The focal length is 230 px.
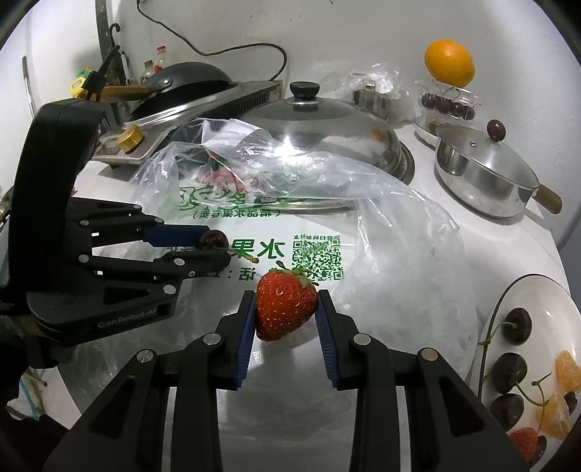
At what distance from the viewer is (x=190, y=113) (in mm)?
290

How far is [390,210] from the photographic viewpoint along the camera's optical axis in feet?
0.475

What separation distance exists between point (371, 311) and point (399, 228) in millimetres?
59

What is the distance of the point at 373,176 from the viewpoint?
0.150 meters

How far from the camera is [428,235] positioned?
0.415 ft

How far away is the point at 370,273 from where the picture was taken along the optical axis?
0.159m

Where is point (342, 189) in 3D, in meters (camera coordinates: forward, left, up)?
(0.161, -0.038, 0.034)

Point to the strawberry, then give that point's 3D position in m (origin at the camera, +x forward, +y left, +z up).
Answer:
(284, 305), at (0.104, 0.003, -0.033)

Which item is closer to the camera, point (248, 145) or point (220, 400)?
point (220, 400)

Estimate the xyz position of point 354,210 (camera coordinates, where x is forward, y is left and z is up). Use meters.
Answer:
(0.220, -0.063, 0.025)

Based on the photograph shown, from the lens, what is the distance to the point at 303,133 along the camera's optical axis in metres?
0.249

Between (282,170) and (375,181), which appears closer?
(375,181)

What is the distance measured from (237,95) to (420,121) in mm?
345

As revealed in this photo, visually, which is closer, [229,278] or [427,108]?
[229,278]

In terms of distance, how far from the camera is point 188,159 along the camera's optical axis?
228 millimetres

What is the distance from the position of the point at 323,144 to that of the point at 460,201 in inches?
7.46

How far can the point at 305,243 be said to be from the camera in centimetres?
19.6

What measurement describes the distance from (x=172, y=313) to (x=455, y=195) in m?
0.321
